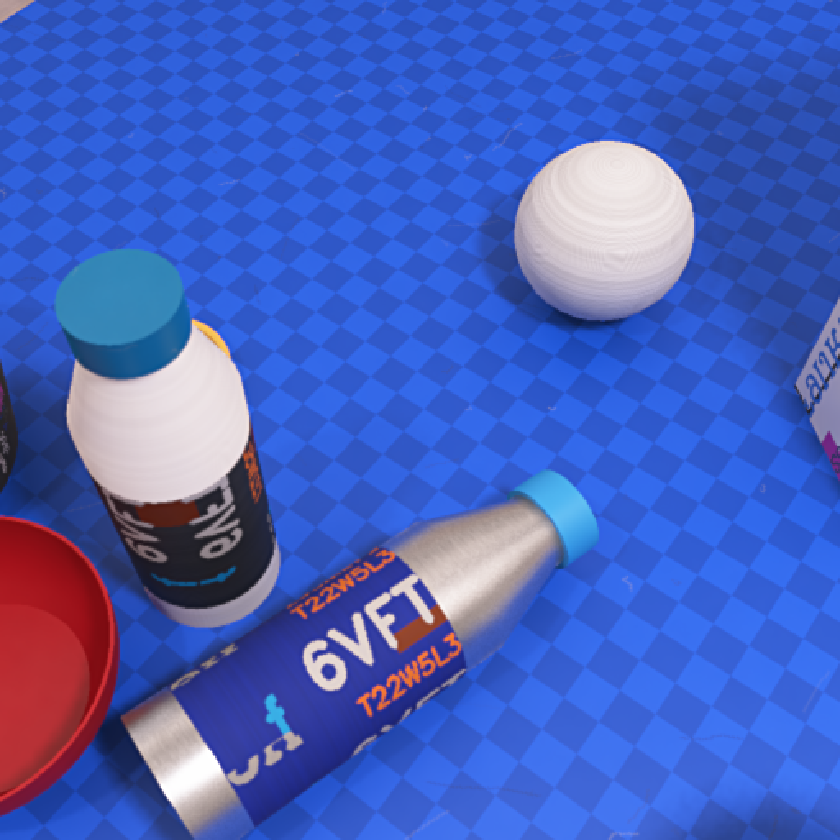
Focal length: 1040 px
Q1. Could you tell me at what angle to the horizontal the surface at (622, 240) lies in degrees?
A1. 50

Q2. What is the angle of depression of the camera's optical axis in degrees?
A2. 55

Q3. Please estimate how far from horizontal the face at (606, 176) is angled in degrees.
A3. 11

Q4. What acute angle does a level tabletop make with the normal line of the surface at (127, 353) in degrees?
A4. 0

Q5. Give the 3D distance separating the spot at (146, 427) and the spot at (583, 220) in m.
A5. 0.184

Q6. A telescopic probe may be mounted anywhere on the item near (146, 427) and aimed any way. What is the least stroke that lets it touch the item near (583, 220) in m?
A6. 0.132

